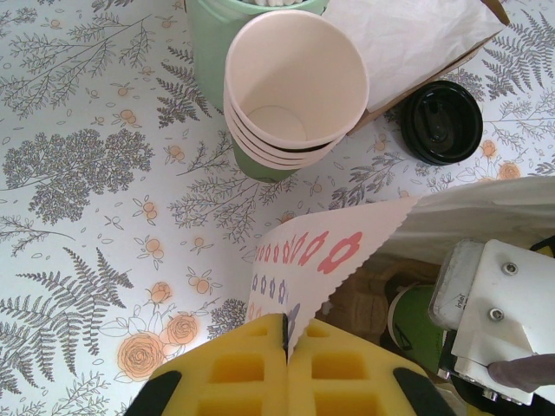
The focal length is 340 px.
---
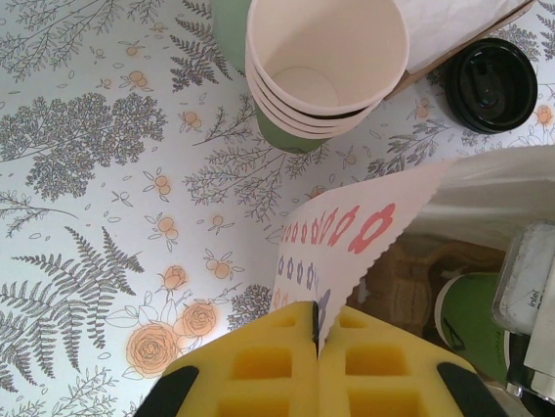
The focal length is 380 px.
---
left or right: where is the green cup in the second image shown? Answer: right
